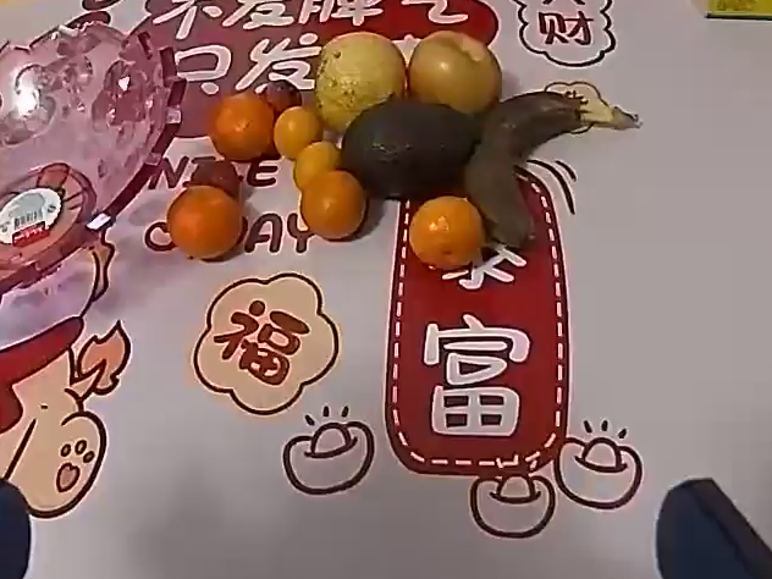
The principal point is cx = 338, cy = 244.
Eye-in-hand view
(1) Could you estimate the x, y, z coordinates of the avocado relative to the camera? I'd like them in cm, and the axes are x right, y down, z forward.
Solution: (3.6, -6.9, 43.7)
